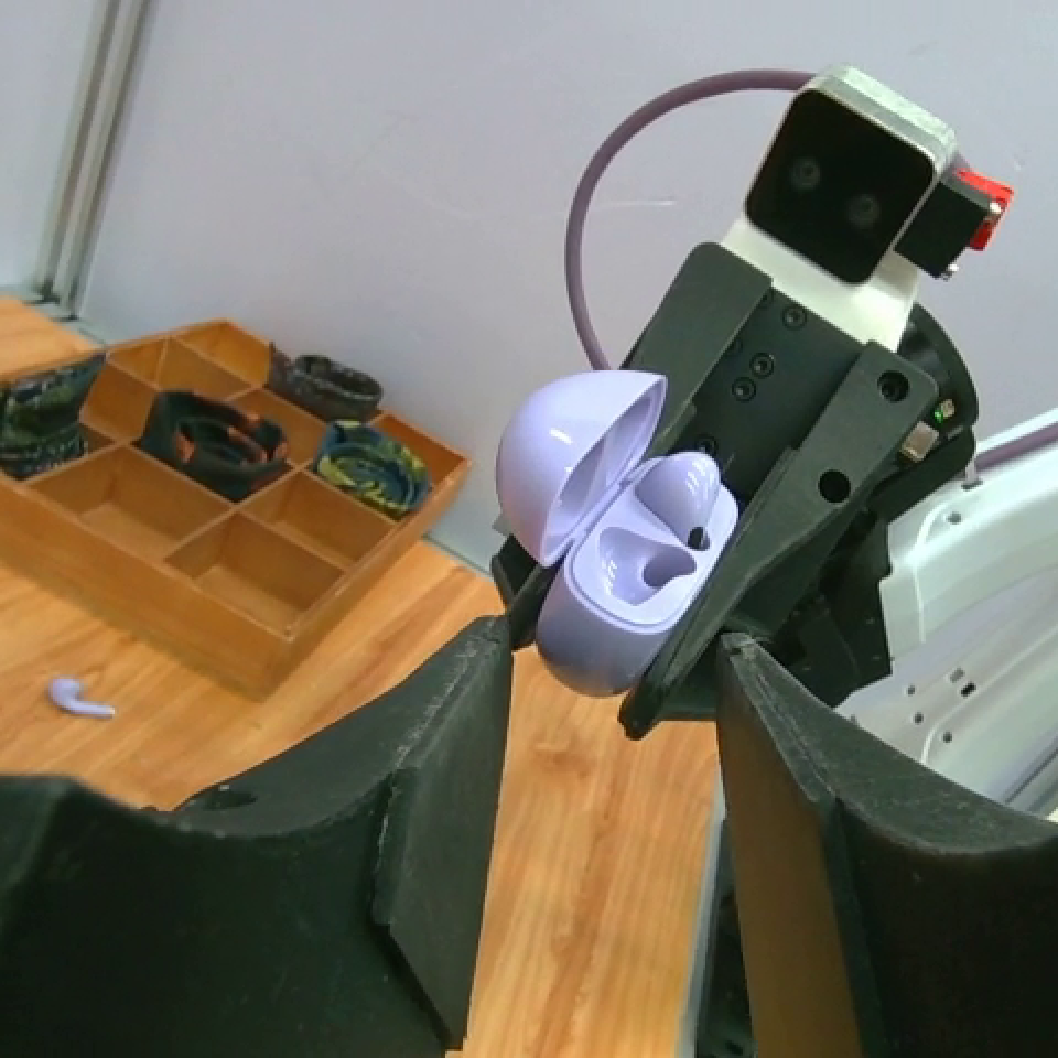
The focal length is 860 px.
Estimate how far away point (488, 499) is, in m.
0.815
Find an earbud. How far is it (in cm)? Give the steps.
Location: (679, 490)
Opposite edges: (660, 462), (711, 514)
Apparent size = sqrt((711 - 660)^2 + (514 - 462)^2) = 73 px
True size: about 1.2 cm
Depth = focal length * true size / apparent size = 860 * 1.2 / 73 = 14.1 cm
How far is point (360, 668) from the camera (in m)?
0.562
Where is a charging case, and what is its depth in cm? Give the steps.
Location: (571, 463)
Opposite edges: (584, 372), (656, 652)
Apparent size = sqrt((656 - 584)^2 + (652 - 372)^2) = 289 px
True size: about 4.6 cm
Depth = focal length * true size / apparent size = 860 * 4.6 / 289 = 13.7 cm
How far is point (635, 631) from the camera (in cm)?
13.1
